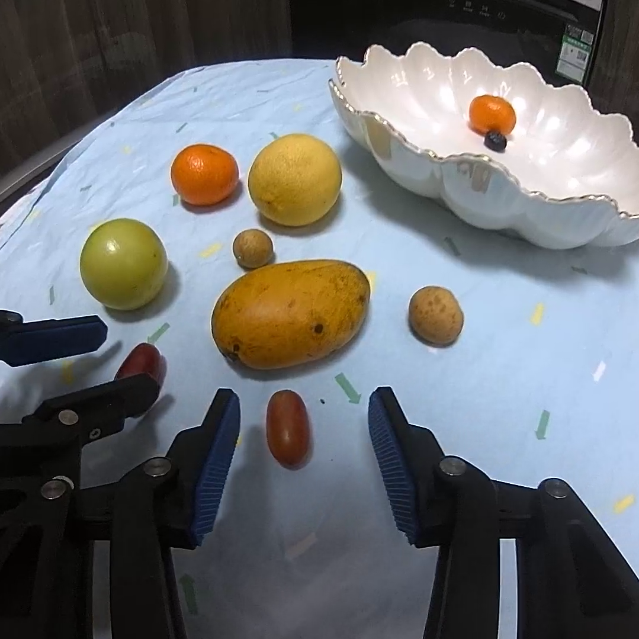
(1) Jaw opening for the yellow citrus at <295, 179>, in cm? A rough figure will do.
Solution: 6
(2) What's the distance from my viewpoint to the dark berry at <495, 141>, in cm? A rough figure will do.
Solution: 26
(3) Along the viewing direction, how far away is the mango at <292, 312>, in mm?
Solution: 143
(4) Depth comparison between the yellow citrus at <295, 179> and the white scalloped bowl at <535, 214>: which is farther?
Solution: yellow citrus
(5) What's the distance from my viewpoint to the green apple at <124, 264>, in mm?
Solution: 159
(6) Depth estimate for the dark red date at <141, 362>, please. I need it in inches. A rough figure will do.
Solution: 6
